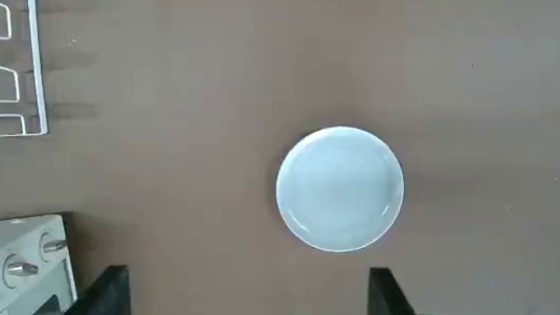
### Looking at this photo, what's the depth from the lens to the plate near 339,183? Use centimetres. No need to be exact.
60 centimetres

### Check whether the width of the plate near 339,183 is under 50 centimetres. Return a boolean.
True

